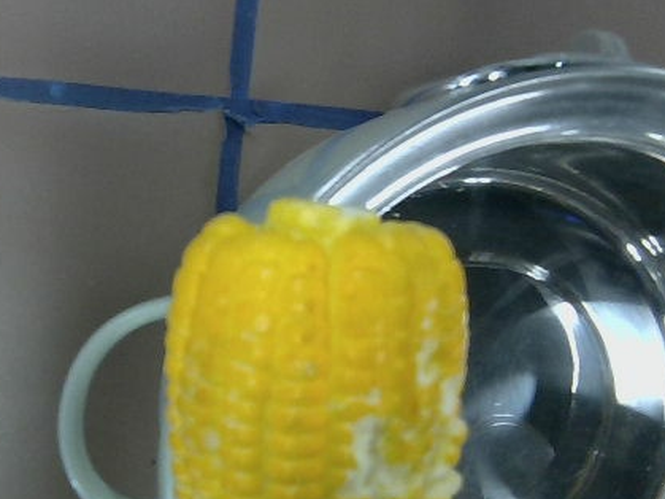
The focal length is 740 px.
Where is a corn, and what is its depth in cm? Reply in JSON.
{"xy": [316, 366], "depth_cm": 11.8}
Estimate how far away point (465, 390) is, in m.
0.327
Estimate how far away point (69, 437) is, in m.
0.210
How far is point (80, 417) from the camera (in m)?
0.212
